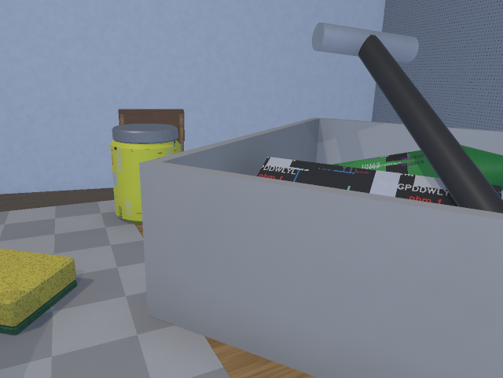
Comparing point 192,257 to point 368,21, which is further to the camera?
point 368,21

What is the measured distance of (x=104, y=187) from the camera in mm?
3688

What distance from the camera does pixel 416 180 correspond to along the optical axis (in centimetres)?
30.9

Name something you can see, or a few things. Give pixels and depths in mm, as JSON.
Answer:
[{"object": "hammer", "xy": [412, 109], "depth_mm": 313}]

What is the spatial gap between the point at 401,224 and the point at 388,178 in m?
0.133

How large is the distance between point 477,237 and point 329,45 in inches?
10.09

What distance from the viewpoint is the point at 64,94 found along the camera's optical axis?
3362 millimetres

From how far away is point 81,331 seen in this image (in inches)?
10.79

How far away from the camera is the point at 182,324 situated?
28.0 cm

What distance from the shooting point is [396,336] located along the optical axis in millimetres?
208

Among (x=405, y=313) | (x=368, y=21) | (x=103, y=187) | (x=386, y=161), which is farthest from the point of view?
(x=368, y=21)

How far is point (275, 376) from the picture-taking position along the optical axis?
0.238 meters

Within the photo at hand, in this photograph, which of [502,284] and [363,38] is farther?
[363,38]

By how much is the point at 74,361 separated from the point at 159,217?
0.348ft

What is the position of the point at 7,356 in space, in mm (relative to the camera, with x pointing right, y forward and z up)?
(-159, 249, -109)

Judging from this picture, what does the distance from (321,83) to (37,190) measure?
301.4cm

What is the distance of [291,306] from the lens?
234mm

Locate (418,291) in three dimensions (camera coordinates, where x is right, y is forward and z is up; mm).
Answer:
(86, 197, -53)
